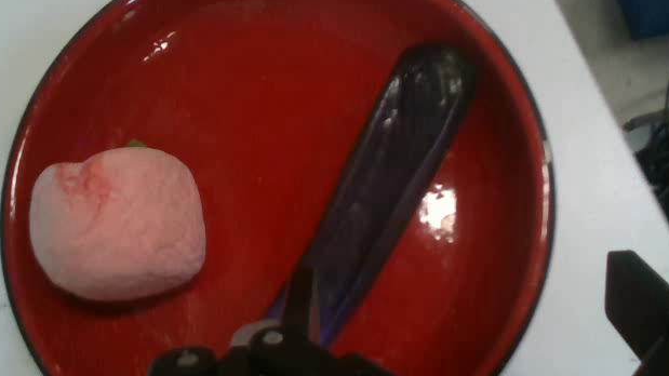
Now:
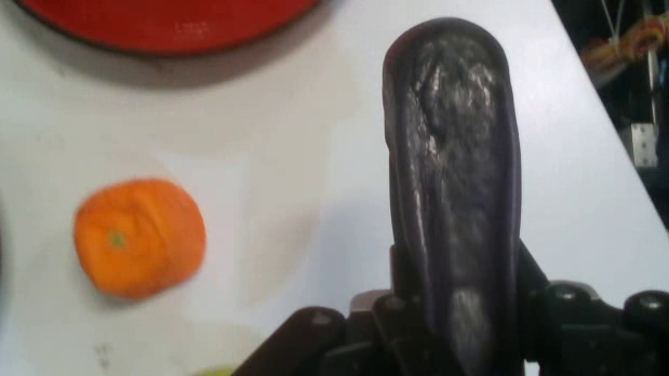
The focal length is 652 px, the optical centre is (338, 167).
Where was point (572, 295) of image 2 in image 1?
on the gripper
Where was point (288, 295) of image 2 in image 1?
out of view
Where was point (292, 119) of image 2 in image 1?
out of view
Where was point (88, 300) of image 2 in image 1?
out of view
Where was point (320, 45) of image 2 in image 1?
out of view
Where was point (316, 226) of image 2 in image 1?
out of view
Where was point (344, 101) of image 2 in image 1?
out of view
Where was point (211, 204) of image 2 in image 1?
out of view
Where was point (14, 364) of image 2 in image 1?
out of view
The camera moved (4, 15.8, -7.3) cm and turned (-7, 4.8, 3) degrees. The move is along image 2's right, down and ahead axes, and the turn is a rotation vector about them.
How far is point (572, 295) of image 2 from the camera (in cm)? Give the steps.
In image 1: it moves with the camera, so can't triangulate
Depth ≈ 14.0 cm
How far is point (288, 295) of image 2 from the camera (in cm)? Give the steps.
In image 1: out of view, so can't triangulate
Depth ≈ 35.0 cm
